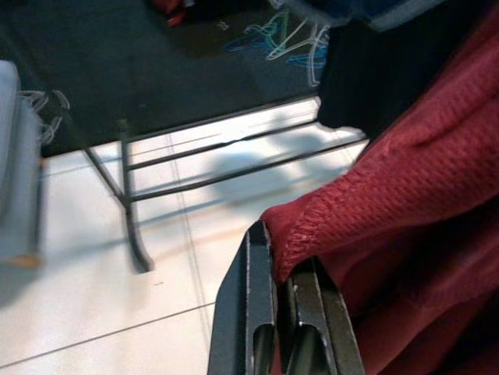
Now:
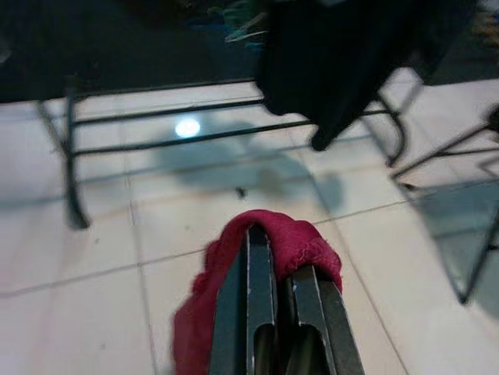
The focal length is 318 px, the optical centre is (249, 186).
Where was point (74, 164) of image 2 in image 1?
[132, 208]
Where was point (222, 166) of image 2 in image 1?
[277, 194]
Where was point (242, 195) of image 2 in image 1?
hidden
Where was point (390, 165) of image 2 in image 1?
hidden
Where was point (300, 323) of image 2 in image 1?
on the gripper
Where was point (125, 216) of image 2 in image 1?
[184, 256]
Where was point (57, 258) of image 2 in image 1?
[123, 303]
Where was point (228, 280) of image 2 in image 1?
on the gripper
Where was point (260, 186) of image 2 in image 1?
hidden
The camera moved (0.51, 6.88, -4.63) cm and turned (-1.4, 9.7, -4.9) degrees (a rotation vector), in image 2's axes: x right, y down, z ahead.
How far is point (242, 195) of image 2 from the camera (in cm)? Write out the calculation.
In image 1: hidden, so can't triangulate
Depth by eye ≈ 100.8 cm
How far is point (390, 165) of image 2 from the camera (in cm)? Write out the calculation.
In image 1: hidden, so can't triangulate
Depth by eye ≈ 114.7 cm
